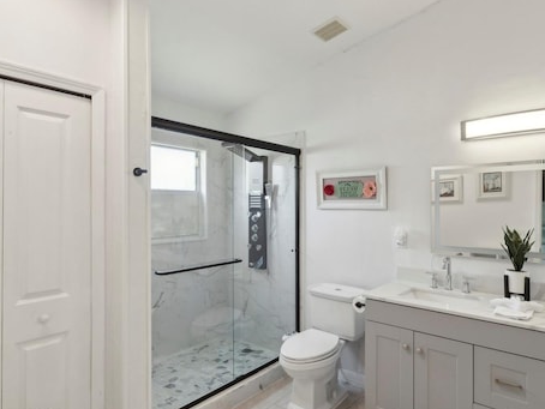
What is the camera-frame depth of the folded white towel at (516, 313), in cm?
167.4
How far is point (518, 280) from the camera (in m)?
1.90
